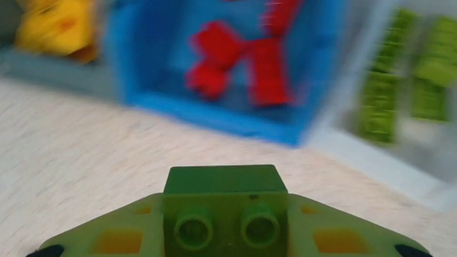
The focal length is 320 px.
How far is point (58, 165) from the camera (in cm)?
31.0
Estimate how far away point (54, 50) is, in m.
0.301
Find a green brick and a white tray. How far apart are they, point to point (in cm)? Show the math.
Green brick: at (428, 95), depth ~ 28.5 cm
White tray: at (432, 163), depth ~ 28.0 cm
Offset in the image plane ~ 6.1 cm
Depth offset = 28.5 - 28.0 = 0.5 cm
Straight-line distance = sqrt(offset in the image plane**2 + depth offset**2) = sqrt(6.1**2 + 0.5**2) = 6.1 cm
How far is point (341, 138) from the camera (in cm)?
25.3
